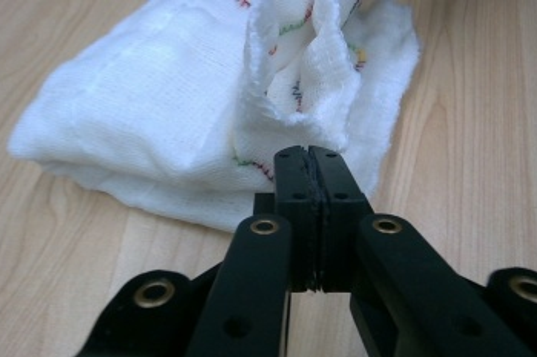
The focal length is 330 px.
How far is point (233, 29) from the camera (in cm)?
14.8
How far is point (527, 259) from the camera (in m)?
0.124
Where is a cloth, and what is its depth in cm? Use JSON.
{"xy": [218, 80], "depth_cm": 13.2}
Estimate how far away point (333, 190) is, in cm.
8.2
